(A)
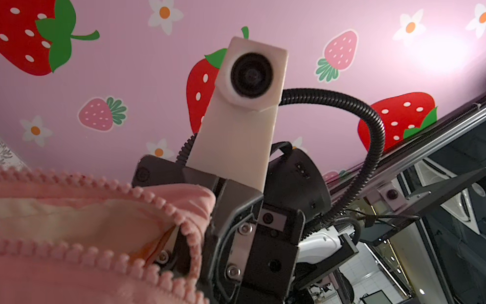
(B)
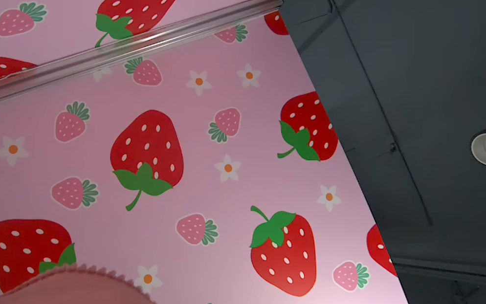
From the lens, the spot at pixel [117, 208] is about 27 in away.
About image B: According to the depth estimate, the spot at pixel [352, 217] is 34 in from the camera.
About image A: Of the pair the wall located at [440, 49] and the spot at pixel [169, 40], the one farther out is the wall located at [440, 49].
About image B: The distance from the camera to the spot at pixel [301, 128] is 34 in.
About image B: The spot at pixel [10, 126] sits 25 in from the camera.
